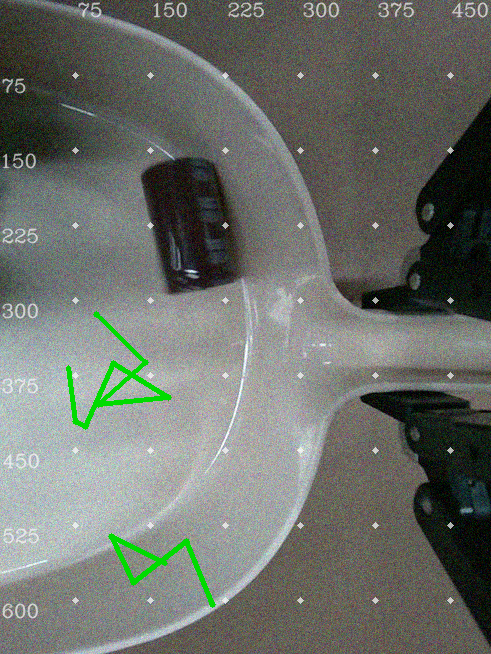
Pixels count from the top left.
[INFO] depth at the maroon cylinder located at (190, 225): 17.1 cm.
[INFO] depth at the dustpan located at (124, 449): 18.3 cm.
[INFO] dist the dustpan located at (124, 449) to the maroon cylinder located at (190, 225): 10.6 cm.
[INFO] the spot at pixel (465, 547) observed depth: 9.4 cm.
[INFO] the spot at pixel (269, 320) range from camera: 18.0 cm.
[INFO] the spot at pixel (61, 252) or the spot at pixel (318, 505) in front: The spot at pixel (61, 252).
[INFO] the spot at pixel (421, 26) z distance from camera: 20.5 cm.
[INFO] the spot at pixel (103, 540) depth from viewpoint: 17.8 cm.
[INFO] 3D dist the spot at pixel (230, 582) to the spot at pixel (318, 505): 8.9 cm.
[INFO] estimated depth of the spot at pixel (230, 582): 13.8 cm.
